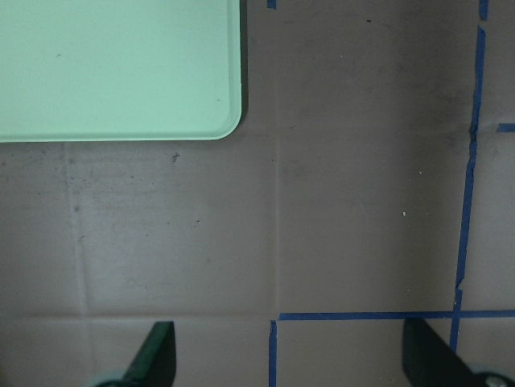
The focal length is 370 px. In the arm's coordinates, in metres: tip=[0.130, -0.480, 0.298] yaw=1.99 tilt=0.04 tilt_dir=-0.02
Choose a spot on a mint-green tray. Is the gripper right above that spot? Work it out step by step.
Mint-green tray: at (93, 68)
Spot straight below the gripper: (273, 210)
Error right in the picture ≈ -0.203 m
Error up in the picture ≈ 0.168 m
Picture right, in the arm's axes = (cos(yaw), sin(yaw)) = (cos(1.99), sin(1.99)) = (-0.407, 0.913)
Picture up, in the arm's axes = (-sin(yaw), cos(yaw)) = (-0.913, -0.407)
Move = error right × picture right + error up × picture up = -0.203 × (-0.407, 0.913) + 0.168 × (-0.913, -0.407) = (-0.071, -0.254) m
Goal = tip + move = (0.130, -0.480) + (-0.071, -0.254) = (0.059, -0.734) m
Length of the move = √((-0.071)² + (-0.254)²) = 0.264 m
Lined up (within 0.02 m)? 0.264 ≥ 0.02, so no
